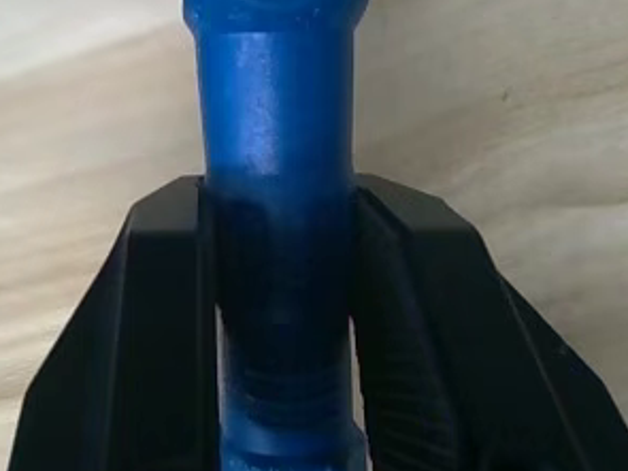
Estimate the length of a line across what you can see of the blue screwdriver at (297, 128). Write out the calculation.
Real size ≈ 1.6 cm
Opposite edges: (202, 129), (349, 128)
Size in pixels = √((349 - 202)² + (129 - 128)²) = 147 px
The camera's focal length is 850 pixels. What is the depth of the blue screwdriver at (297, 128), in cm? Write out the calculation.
Depth = focal length × real size / size in pixels = 850 × 1.6 / 147 = 9.3 cm
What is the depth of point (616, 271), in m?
0.162
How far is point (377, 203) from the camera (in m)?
0.091
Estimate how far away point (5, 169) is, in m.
0.206
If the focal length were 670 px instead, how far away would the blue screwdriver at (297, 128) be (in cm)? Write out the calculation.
Depth = focal length × real size / size in pixels = 670 × 1.6 / 147 = 7.3 cm
